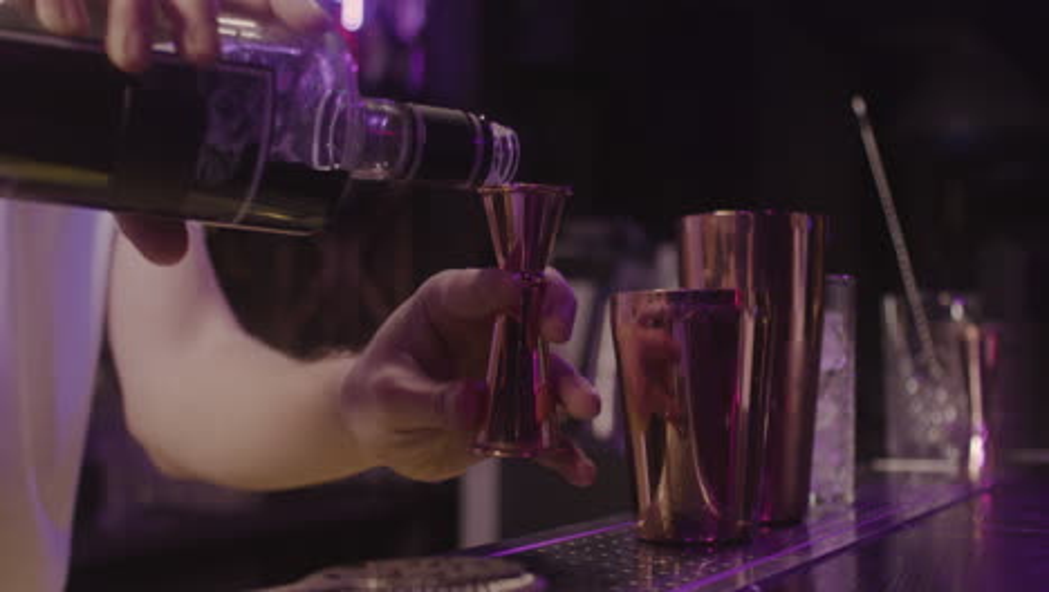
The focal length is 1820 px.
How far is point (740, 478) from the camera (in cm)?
84.4
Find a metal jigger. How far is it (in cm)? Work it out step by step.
Location: (523, 326)
Opposite edges: (516, 456), (525, 185)
Apparent size = √((525 − 516)² + (456 − 185)²) = 271 px
Physical size ≈ 11.3 cm
Depth = focal length × physical size ÷ apparent size = 1820 × 11.3 ÷ 271 = 75.9 cm
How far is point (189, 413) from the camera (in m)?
1.031
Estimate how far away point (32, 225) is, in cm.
108.6
